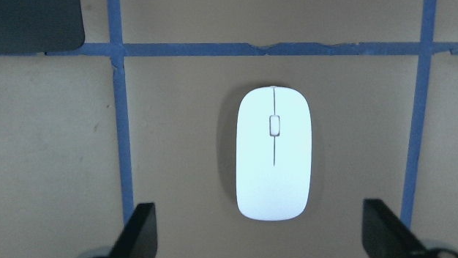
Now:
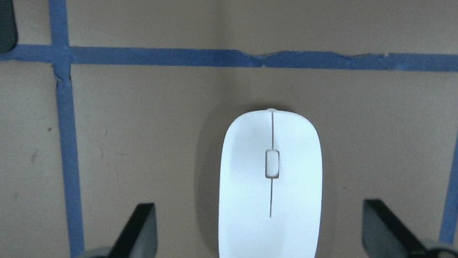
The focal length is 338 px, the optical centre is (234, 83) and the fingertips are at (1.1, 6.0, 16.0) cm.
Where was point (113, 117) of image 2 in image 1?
[155, 96]
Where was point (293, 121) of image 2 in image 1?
[289, 94]
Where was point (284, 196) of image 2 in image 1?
[283, 150]
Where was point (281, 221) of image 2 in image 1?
[282, 169]
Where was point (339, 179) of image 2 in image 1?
[325, 139]
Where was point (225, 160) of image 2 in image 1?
[240, 124]
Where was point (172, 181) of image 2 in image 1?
[199, 143]
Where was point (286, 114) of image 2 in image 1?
[284, 89]
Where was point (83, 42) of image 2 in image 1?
[133, 40]
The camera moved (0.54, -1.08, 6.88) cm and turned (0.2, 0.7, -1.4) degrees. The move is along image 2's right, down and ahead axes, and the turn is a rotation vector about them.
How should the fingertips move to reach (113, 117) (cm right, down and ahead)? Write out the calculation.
In image 1: (155, 96)
Lens distortion: small
Corrected for the turn = (155, 96) rotated by (-0.2, -0.7, 1.4) degrees = (150, 95)
Disparity in x = 150 − 113 = 37 px
Pixels from centre = 150 − 234 = -84 px
Depth = (focal length × move right − pixels from centre × move ahead) / disparity = (338 × 0.54 − (-84) × 6.88) / 37 = (182.52 − (-577.92)) / 37 = 760.44 / 37 = 20.6 cm
Right of the camera = (x − centre x) × depth / focal length = (113 − 234) × 20.6 / 338 = -7.4 cm
Down from the camera = (y − centre y) × depth / focal length = (117 − 83) × 20.6 / 338 = 2.1 cm
Offset = (right, down, depth) − fingertips = (-7.4, 2.1, 20.6) − (1.1, 6.0, 16.0) = (-8.5, -3.9, 4.6) cm
Would the fingertips close on that exact spot? no
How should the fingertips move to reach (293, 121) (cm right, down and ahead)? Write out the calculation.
In image 1: (289, 94)
Lens distortion: small
Corrected for the turn = (289, 94) rotated by (-0.2, -0.7, 1.4) degrees = (284, 96)
Disparity in y = 96 − 121 = -25 px
Pixels from centre = 96 − 83 = 13 px
Depth = (focal length × move down − pixels from centre × move ahead) / disparity = (338 × (-1.08) − 13 × 6.88) / (-25) = (-365.04 − 89.44) / (-25) = -454.48 / (-25) = 18.2 cm
Right of the camera = (x − centre x) × depth / focal length = (293 − 234) × 18.2 / 338 = 3.2 cm
Down from the camera = (y − centre y) × depth / focal length = (121 − 83) × 18.2 / 338 = 2.0 cm
Offset = (right, down, depth) − fingertips = (3.2, 2.0, 18.2) − (1.1, 6.0, 16.0) = (2.1, -4.0, 2.2) cm
Would the fingertips close on that exact spot? no
